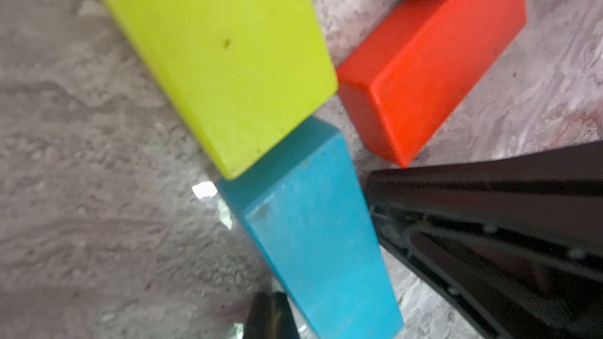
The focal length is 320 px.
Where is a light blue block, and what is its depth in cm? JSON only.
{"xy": [297, 200], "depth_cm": 7.0}
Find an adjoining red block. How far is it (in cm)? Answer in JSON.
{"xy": [422, 60], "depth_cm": 7.7}
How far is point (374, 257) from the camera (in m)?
0.091
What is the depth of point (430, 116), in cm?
8.4
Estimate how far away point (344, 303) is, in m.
0.091
